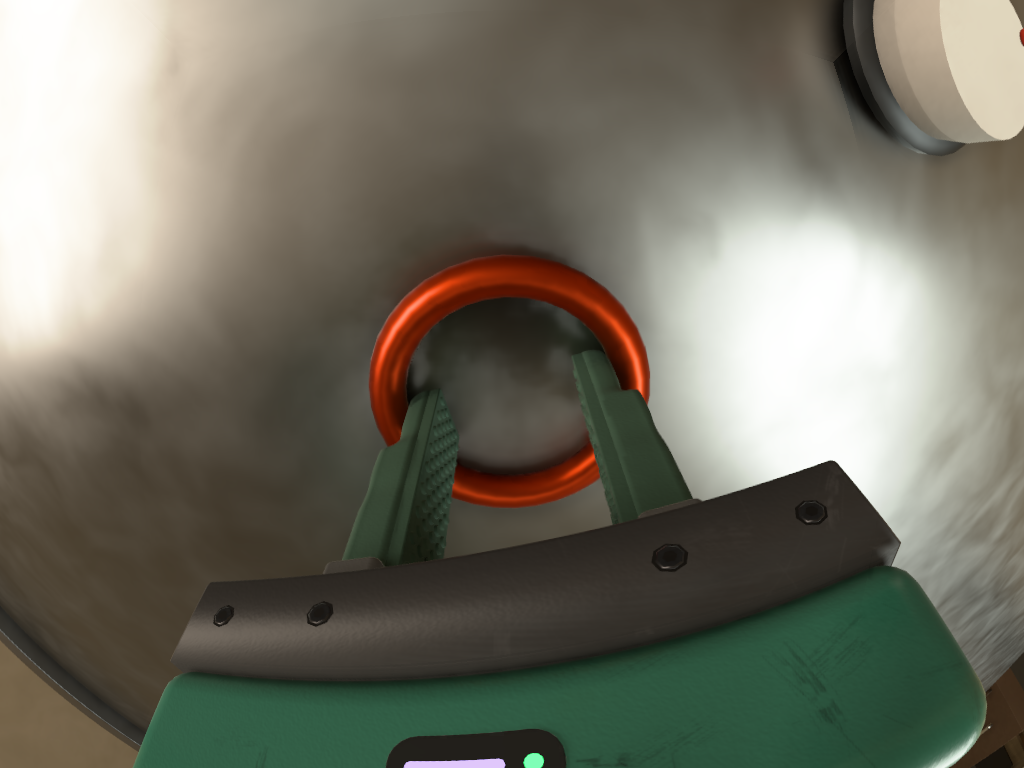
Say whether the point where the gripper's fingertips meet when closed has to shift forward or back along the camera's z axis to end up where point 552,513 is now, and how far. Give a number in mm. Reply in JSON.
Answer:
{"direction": "forward", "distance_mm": 24}

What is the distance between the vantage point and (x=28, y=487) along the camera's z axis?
0.583 feet

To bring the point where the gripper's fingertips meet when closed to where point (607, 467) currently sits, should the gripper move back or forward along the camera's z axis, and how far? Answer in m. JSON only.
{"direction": "back", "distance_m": 0.058}

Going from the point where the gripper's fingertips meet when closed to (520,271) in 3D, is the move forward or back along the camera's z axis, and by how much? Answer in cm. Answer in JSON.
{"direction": "back", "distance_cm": 3.0}

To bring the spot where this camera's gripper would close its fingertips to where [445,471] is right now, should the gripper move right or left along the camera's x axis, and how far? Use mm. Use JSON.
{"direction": "left", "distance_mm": 19}

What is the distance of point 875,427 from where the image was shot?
0.537 feet

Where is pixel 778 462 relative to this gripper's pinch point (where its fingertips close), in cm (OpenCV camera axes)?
(10.7, 2.7, 1.7)

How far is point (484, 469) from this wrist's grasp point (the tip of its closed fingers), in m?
0.03

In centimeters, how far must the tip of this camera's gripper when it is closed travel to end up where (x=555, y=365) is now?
1.7

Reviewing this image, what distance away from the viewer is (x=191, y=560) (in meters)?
0.20

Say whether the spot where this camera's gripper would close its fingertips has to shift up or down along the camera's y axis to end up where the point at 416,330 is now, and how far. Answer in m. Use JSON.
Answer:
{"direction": "up", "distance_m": 0.019}

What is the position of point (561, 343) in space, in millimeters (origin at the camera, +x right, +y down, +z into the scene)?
(15, -12, 144)

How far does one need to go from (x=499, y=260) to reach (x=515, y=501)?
3.17 inches

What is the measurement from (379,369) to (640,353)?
0.249 ft

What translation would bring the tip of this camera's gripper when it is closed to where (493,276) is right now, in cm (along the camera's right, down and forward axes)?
(-0.5, -3.3, -3.0)

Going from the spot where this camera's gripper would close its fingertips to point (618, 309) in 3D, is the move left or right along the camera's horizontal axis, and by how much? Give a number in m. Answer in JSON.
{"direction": "right", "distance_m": 0.029}

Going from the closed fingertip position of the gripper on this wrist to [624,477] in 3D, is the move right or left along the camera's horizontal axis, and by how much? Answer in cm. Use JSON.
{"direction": "right", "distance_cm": 2.2}

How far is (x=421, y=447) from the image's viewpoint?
0.12m

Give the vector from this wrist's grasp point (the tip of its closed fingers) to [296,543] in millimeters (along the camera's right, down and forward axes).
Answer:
(-94, 65, 32)

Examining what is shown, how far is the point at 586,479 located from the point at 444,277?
79 millimetres
